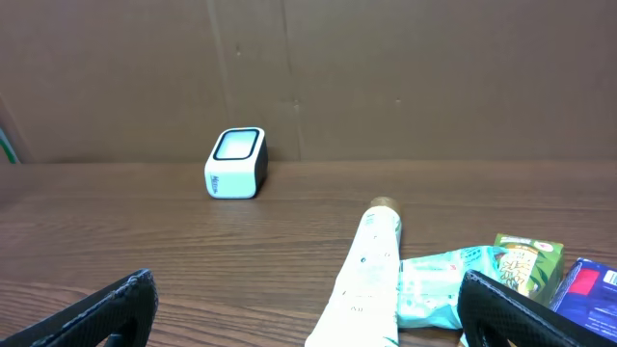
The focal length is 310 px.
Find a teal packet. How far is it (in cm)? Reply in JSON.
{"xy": [431, 274], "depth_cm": 29.5}
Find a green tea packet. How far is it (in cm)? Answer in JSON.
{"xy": [532, 260], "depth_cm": 26.4}
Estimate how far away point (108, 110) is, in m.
0.731
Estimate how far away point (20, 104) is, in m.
0.788
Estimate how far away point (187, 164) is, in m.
0.702
